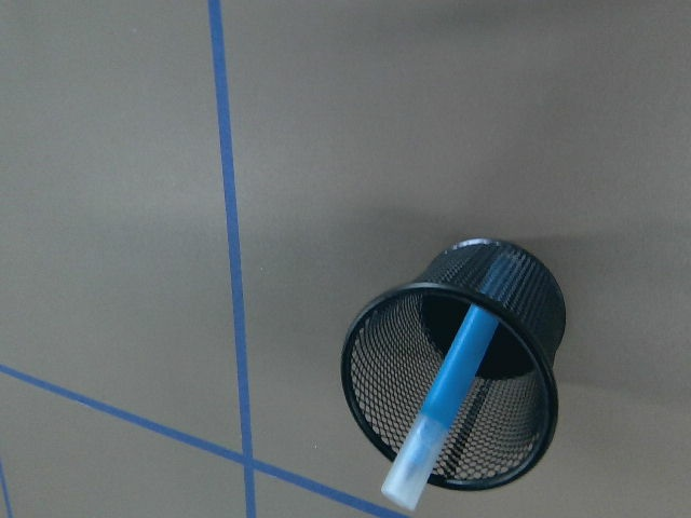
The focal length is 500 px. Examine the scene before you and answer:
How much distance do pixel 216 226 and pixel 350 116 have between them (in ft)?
0.460

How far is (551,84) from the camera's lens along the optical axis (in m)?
0.273

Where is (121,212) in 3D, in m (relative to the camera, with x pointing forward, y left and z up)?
(0.434, 0.195, 0.039)

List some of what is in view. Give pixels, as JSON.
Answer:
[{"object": "black mesh cup", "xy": [534, 297]}]

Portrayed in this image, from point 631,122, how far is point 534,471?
0.213 metres

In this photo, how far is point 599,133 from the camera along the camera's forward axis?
0.875 ft

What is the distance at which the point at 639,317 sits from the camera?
0.274 metres

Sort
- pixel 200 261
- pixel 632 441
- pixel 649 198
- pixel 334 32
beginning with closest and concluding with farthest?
pixel 649 198, pixel 632 441, pixel 334 32, pixel 200 261

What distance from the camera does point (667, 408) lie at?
0.275 metres

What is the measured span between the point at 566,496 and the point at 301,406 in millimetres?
187

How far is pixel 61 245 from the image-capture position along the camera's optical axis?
47.3 centimetres

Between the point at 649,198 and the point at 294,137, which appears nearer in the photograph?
the point at 649,198

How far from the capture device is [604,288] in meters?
0.279

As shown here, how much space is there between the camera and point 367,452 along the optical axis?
14.15 inches

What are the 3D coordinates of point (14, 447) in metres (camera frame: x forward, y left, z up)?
(0.543, 0.363, -0.209)

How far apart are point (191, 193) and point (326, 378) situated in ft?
0.591

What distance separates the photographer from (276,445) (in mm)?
392

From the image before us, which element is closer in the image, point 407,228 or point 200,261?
point 407,228
